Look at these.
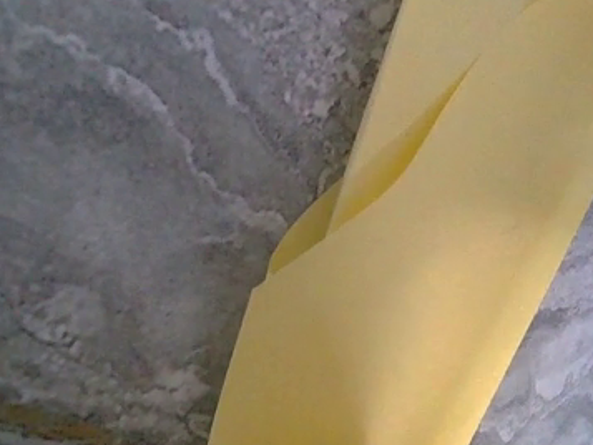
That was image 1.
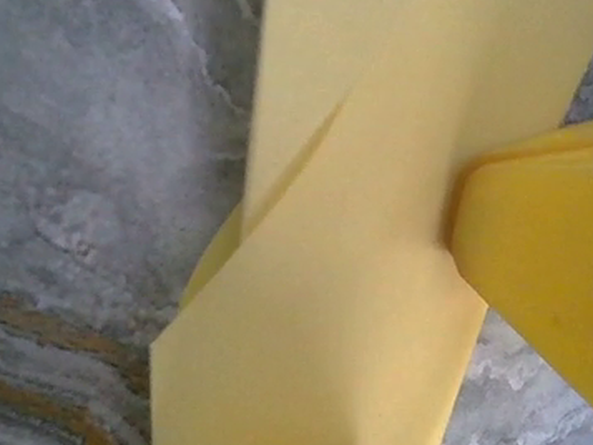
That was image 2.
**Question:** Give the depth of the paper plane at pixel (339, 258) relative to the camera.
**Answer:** 0.079 m.

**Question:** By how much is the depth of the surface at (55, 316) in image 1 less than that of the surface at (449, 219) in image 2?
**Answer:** 0.027 m.

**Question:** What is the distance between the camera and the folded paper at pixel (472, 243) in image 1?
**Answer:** 0.090 m.

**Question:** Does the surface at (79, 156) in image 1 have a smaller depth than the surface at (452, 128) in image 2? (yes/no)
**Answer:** Yes.

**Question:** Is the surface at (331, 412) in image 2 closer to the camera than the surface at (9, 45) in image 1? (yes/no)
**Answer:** No.

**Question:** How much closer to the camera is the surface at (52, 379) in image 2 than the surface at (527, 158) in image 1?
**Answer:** 0.029 m.

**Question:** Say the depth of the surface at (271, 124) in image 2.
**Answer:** 0.071 m.

